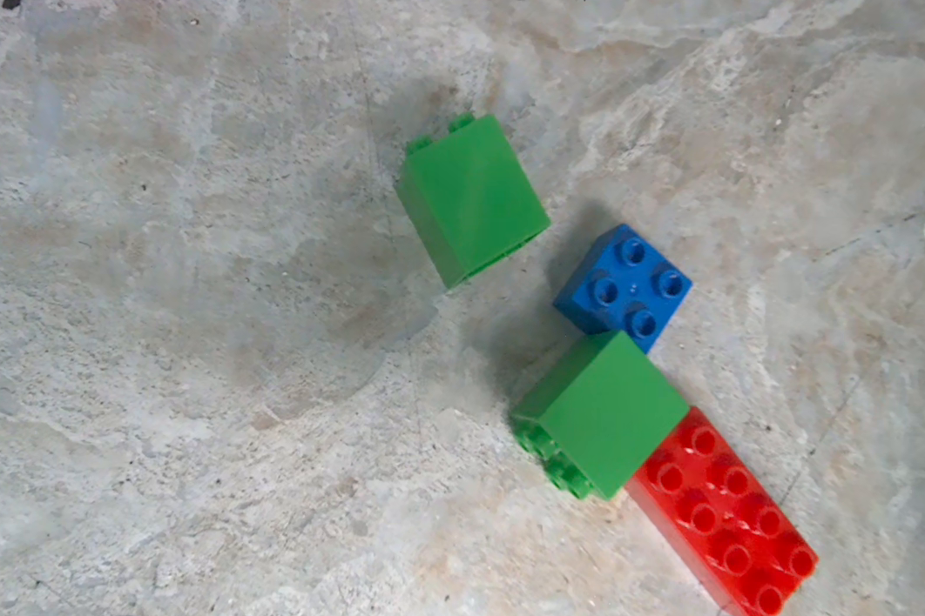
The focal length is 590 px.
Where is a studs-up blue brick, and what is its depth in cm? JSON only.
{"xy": [623, 292], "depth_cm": 19.6}
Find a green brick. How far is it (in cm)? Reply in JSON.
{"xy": [594, 419], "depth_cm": 17.8}
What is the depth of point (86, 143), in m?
0.196
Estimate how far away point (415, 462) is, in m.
0.199
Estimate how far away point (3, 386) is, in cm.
18.5
